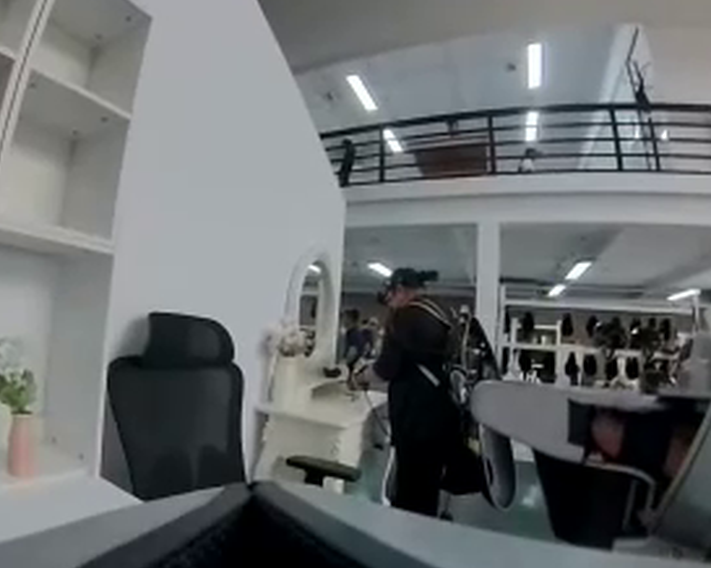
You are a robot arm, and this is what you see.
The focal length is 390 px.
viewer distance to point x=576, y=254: 17 ft
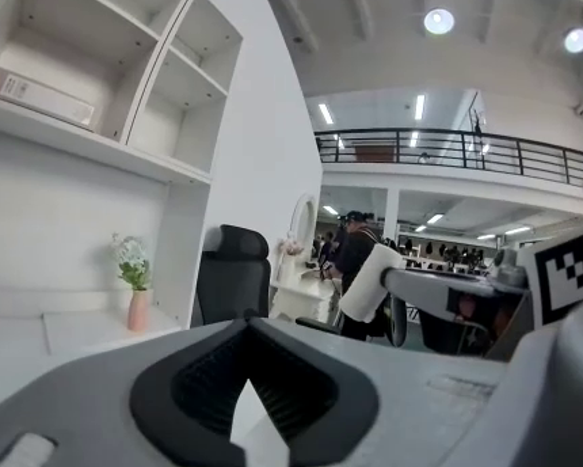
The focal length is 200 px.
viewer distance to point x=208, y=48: 2 ft
